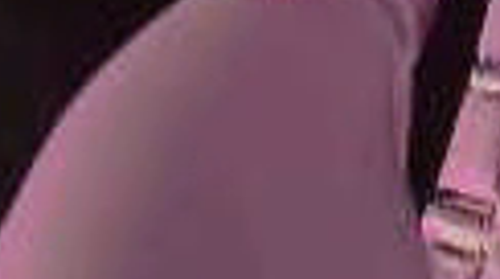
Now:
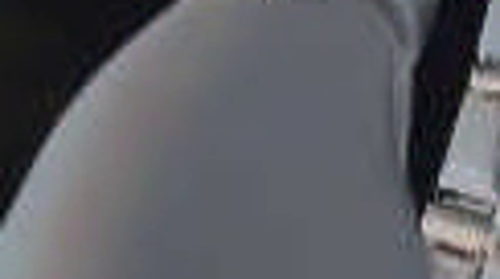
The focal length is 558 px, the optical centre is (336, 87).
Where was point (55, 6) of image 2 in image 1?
out of view
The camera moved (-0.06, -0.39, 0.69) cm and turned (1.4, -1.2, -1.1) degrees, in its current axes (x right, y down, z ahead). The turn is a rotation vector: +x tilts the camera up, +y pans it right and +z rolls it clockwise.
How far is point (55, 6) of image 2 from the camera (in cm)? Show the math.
Same point in image 1: out of view, so can't triangulate
Depth ≈ 68.1 cm
